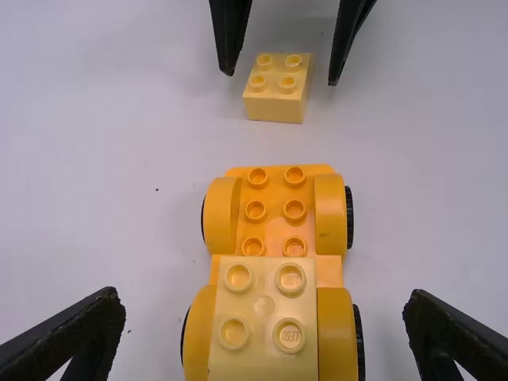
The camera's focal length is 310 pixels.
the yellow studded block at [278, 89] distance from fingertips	11.4 centimetres.
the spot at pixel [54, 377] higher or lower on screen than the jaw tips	Lower.
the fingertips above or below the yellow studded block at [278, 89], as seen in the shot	Below.
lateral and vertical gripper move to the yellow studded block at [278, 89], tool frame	0.9 centimetres to the right and 5.0 centimetres up.
